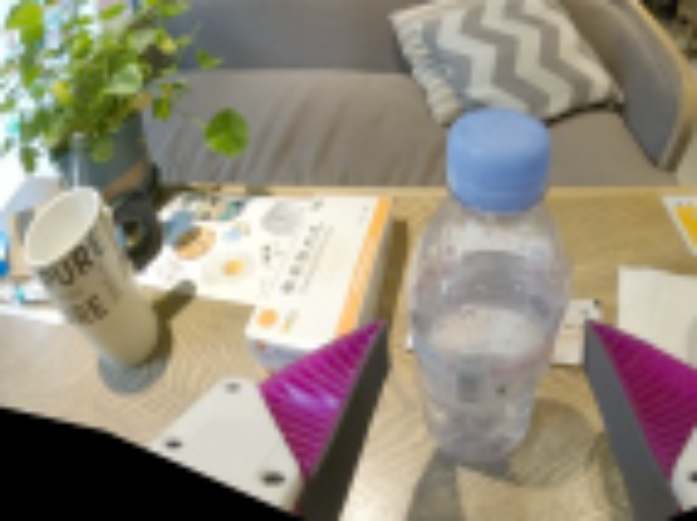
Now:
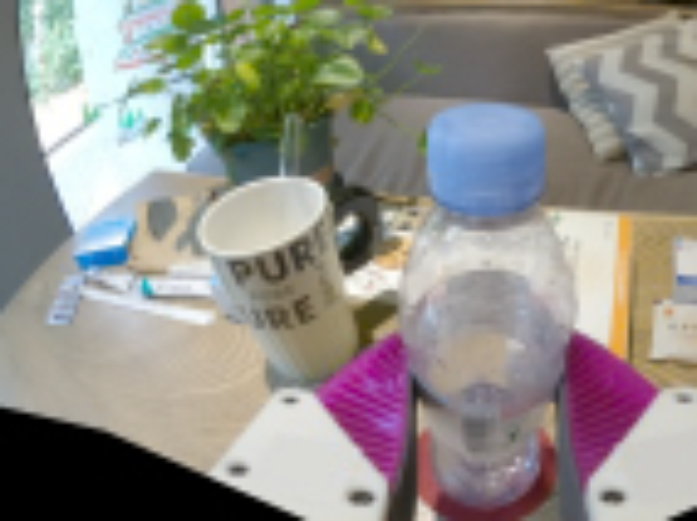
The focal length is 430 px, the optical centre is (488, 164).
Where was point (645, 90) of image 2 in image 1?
[483, 52]
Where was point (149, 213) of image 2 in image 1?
[17, 225]
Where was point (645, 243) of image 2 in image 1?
[425, 221]
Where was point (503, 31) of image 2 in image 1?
out of view
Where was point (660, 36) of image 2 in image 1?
out of view
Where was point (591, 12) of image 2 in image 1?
out of view
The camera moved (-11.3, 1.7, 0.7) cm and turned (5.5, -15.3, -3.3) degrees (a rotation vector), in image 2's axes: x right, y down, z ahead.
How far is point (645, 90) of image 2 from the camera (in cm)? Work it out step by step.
In image 1: (483, 52)
Lens distortion: too large to triangulate
Depth by eye ~ 101.8 cm
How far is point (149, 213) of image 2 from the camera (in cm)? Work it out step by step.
In image 1: (17, 225)
Lens distortion: too large to triangulate
Depth by eye ~ 39.8 cm
